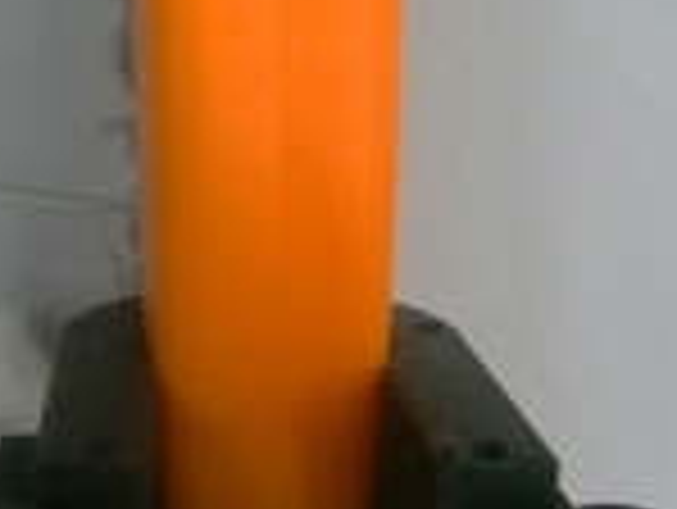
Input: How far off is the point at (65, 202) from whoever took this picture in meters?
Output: 0.163
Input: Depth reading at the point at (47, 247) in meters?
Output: 0.162
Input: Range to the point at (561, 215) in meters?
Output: 0.197
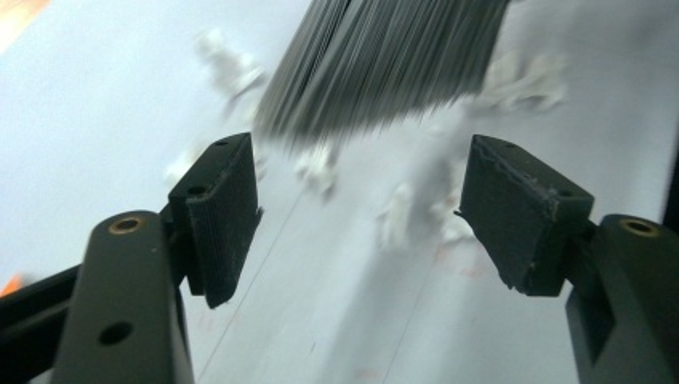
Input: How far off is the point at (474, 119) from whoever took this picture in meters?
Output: 0.234
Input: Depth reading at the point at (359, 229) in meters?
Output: 0.217
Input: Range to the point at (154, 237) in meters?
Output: 0.072
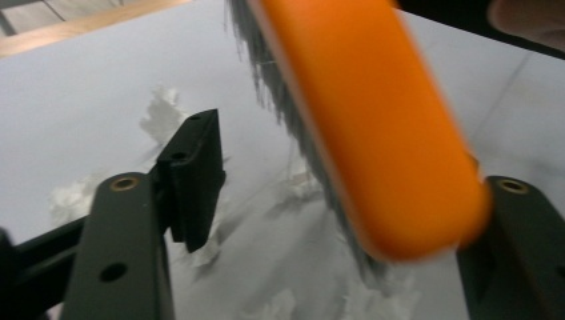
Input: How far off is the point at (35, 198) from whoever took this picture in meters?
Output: 0.187
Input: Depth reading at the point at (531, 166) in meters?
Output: 0.221
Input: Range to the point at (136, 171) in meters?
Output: 0.205
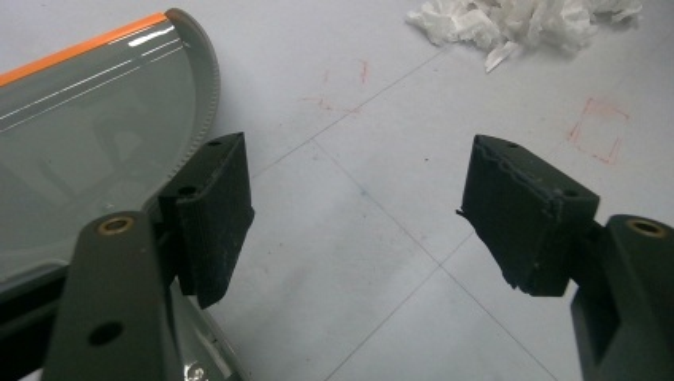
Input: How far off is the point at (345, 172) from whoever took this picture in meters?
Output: 0.181
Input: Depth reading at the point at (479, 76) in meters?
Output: 0.217
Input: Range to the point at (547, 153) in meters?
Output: 0.192
